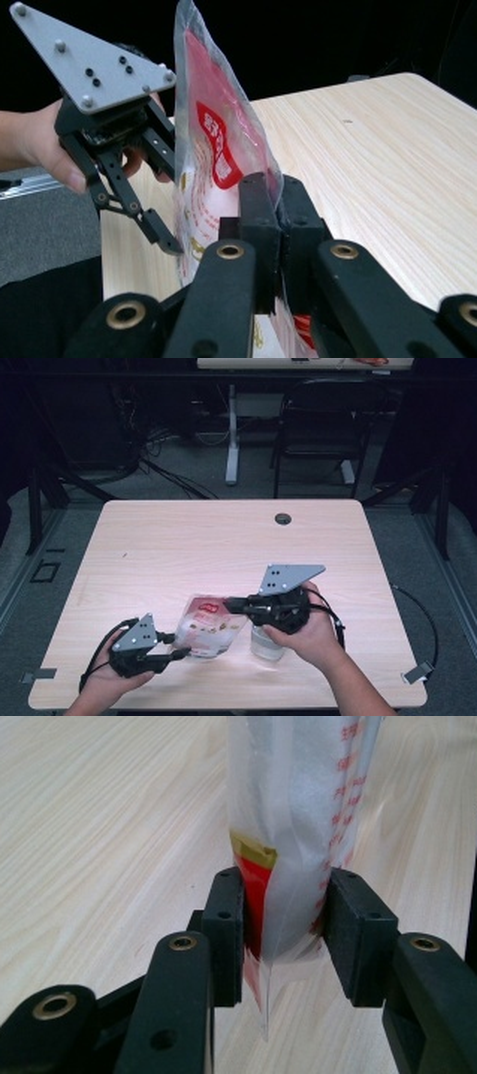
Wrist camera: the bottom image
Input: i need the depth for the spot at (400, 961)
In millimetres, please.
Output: 70
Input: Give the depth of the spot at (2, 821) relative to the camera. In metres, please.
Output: 0.283
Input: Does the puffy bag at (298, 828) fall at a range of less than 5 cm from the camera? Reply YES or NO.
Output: NO.
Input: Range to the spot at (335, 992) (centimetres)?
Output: 17.7
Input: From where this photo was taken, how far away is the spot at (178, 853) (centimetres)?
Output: 24.6
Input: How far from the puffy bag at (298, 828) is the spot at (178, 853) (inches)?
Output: 7.1
